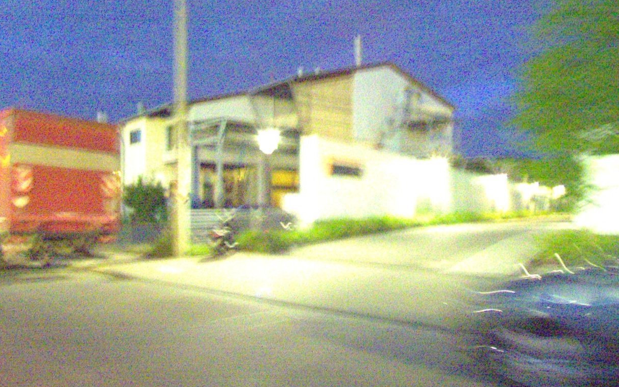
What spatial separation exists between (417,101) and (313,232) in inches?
1047

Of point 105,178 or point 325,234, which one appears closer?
point 105,178

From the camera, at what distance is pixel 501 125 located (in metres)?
14.7

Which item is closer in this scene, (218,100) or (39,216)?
(39,216)

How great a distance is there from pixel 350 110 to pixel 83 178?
30.0 meters

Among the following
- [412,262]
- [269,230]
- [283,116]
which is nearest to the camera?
[412,262]

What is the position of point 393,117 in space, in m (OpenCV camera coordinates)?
(6.46, -5.72, 40.24)

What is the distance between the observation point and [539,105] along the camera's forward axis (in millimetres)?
12575

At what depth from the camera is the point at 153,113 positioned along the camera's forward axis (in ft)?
120

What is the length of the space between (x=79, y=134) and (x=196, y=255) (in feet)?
16.5

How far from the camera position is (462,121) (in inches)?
1567

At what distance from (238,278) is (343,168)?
10258mm

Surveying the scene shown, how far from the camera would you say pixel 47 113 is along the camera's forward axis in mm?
10573

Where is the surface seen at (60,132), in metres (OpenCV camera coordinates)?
(-5.51, -1.31, 10.80)

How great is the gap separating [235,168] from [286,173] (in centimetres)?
451

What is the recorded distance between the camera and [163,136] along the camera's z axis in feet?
129

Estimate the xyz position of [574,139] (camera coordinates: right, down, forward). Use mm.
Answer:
(6117, -1205, 12437)

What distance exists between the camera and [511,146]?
14156 millimetres

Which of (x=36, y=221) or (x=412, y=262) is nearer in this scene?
(x=36, y=221)

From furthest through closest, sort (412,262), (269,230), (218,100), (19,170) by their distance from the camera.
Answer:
1. (218,100)
2. (269,230)
3. (412,262)
4. (19,170)

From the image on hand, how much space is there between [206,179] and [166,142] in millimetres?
4192

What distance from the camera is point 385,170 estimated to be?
2452 cm

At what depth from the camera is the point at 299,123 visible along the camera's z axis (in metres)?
36.8
